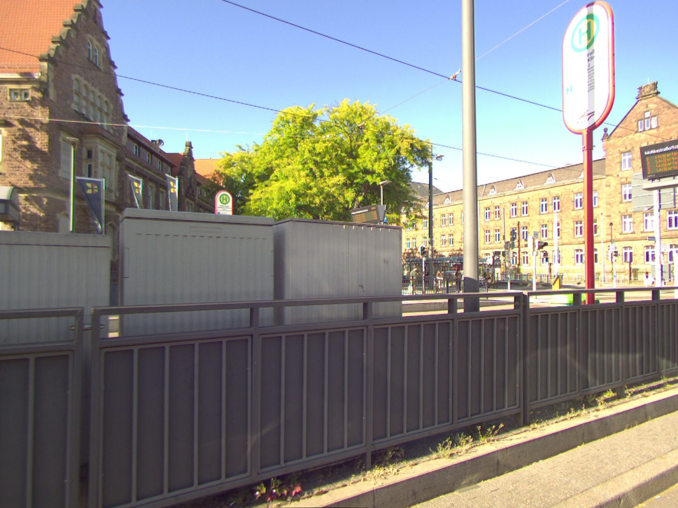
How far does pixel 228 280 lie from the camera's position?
2154 millimetres

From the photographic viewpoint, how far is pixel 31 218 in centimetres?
2434

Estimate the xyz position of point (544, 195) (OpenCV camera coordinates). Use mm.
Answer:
(30898, -8500, 64072)

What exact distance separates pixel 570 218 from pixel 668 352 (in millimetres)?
63444

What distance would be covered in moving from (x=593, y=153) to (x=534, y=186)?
67.9 meters

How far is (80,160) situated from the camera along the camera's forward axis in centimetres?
2796

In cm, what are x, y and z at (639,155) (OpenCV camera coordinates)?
(561, -177, 802)

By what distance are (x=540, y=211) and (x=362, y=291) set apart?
2724 inches

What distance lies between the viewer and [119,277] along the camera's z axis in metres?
1.89

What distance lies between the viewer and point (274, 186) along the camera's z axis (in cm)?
2479

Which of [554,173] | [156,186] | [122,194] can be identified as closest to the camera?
[122,194]

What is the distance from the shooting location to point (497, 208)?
232 feet

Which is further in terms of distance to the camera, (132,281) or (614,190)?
(614,190)

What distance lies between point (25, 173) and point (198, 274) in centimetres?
2918

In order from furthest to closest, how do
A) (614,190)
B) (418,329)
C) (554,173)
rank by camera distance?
(554,173) > (614,190) > (418,329)

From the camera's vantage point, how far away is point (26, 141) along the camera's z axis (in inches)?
963

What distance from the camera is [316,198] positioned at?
991 inches

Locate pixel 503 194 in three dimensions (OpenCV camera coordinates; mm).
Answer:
(27049, -9344, 69866)

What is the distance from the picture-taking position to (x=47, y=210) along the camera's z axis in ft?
80.6

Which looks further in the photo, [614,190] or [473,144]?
[614,190]

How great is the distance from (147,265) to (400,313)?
474 inches

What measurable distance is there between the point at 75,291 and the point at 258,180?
3073cm

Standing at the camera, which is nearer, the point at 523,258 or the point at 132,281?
the point at 132,281
